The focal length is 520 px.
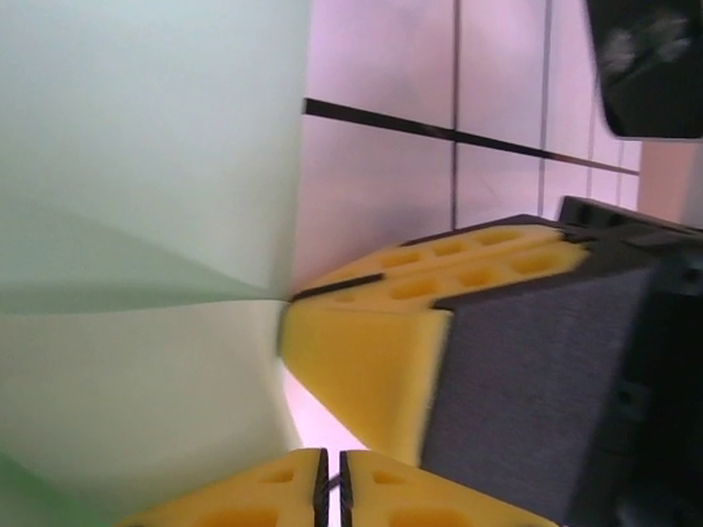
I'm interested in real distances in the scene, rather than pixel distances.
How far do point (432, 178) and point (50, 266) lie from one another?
0.126 meters

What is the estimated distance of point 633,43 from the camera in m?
0.123

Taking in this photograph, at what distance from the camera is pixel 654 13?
11.4cm

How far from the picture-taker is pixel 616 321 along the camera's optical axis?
9.2 centimetres

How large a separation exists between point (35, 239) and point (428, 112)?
0.418 ft

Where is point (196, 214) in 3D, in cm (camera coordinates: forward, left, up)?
(10.0, 3.1, 1.0)

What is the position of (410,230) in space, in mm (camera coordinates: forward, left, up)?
(166, -19, 10)

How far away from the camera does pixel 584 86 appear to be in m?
0.323

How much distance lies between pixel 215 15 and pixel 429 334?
74mm

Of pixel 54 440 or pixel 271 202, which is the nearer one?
pixel 54 440

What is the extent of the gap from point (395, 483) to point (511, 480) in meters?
0.037

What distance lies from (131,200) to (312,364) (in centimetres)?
5.0

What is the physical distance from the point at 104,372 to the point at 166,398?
14mm

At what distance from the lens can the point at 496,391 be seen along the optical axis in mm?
94

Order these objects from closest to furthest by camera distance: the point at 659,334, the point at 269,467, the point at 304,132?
the point at 269,467, the point at 659,334, the point at 304,132

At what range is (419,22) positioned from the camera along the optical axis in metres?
0.163

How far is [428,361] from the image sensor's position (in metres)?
0.091

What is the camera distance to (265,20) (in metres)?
0.112

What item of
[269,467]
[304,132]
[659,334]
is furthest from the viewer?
[304,132]

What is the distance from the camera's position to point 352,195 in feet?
0.462

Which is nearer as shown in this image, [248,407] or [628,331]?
[628,331]

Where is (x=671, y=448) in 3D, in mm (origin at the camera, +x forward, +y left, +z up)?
(104, -64, -37)
